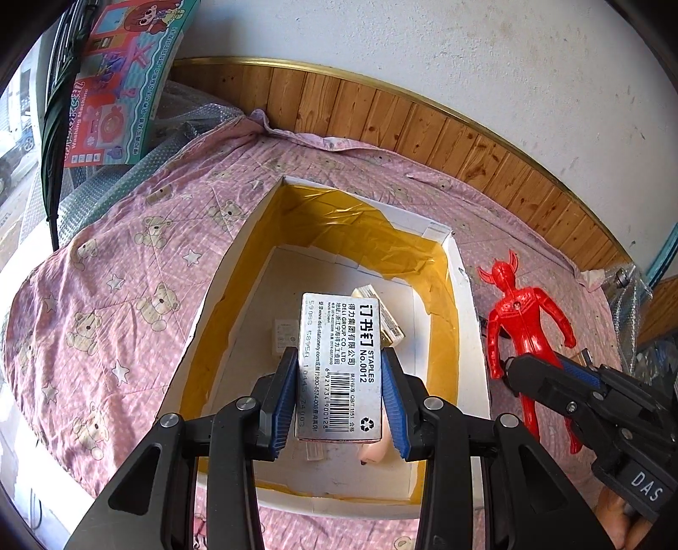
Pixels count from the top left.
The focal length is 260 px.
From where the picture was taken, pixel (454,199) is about 0.618 m away.
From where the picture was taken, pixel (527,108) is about 0.400 m away.
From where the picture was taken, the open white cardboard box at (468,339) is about 0.211 m away.
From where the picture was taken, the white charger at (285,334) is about 0.268 m away.
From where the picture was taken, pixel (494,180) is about 0.572 m away.
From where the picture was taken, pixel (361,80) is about 0.475 m away.
